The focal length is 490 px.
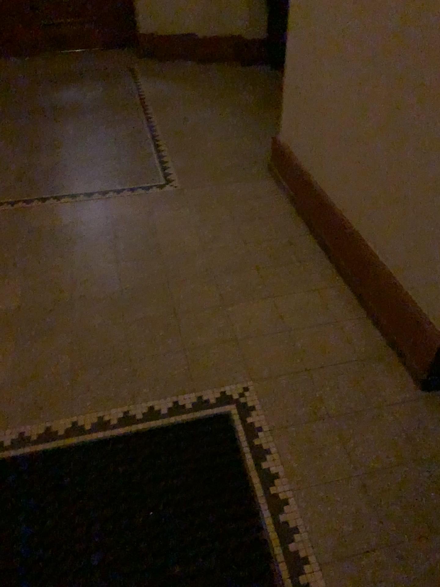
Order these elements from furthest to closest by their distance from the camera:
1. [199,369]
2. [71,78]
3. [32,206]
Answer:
1. [71,78]
2. [32,206]
3. [199,369]

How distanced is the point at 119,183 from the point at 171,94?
1542 millimetres

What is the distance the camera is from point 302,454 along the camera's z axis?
1458mm

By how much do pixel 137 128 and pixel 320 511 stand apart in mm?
2851

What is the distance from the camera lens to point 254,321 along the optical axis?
191 cm

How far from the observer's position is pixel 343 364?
1.73 metres

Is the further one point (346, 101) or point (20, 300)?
point (20, 300)

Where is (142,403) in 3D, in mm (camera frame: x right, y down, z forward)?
(-255, 385, 1617)

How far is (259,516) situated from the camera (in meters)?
1.32

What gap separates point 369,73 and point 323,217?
2.22 ft

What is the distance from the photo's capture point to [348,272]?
2020mm

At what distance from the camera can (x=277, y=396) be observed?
64.1 inches

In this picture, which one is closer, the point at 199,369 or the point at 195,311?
the point at 199,369

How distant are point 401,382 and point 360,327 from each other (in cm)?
28

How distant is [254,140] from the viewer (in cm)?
326

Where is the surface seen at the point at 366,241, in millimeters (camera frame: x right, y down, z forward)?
(567, -178, 1873)

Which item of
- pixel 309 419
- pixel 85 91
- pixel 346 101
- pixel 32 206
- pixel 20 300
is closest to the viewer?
pixel 309 419

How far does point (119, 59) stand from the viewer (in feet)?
15.5

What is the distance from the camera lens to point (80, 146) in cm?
320

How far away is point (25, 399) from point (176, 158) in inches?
73.6

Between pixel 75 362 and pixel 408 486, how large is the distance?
1152mm

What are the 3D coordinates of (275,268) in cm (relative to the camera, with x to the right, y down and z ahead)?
(25, -8, 217)

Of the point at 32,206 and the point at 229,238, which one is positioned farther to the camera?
the point at 32,206
